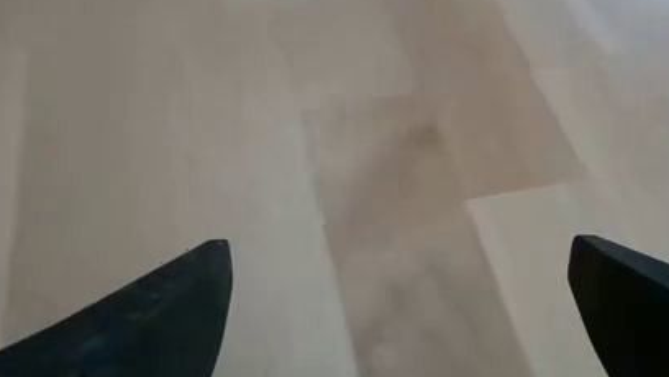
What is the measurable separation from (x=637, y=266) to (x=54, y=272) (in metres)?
0.150

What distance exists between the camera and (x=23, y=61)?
0.659ft

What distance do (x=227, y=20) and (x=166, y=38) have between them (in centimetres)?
2.5

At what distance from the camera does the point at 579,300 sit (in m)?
0.103

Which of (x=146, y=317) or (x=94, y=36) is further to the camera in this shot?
(x=94, y=36)

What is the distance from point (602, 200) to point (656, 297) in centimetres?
11.0

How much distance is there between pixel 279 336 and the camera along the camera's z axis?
0.152m

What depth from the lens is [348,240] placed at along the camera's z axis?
16.8 cm

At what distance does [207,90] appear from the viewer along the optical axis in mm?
198

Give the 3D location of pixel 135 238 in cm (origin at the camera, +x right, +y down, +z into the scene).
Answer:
(-6.1, 1.5, 16.5)

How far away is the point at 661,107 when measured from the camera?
0.671 feet

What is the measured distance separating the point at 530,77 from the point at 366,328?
12.2 centimetres

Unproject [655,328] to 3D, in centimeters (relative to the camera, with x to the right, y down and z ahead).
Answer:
(4.9, 2.1, 8.0)

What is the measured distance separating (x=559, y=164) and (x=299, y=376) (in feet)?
0.378

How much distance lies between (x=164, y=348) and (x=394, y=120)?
5.25 inches

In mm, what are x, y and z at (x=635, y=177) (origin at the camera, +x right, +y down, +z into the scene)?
(107, -4, 186)

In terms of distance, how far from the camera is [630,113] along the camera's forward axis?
0.202 metres

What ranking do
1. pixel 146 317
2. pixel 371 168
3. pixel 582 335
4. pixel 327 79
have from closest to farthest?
pixel 146 317
pixel 582 335
pixel 371 168
pixel 327 79

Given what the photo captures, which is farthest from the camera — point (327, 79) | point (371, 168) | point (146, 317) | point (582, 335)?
point (327, 79)

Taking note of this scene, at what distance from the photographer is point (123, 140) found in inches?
7.25

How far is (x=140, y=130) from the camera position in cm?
18.7

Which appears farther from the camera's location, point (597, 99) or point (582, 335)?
point (597, 99)

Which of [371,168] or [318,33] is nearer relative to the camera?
[371,168]
